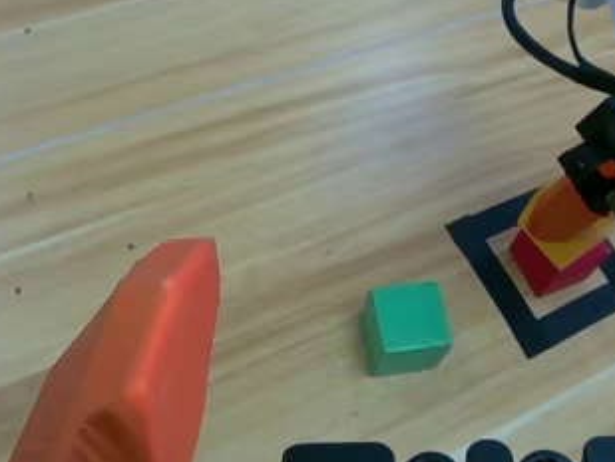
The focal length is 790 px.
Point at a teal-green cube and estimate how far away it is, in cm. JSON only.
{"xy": [405, 315], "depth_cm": 43.9}
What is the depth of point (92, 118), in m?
0.52
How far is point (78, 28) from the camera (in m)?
0.55
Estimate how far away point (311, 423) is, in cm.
44.0
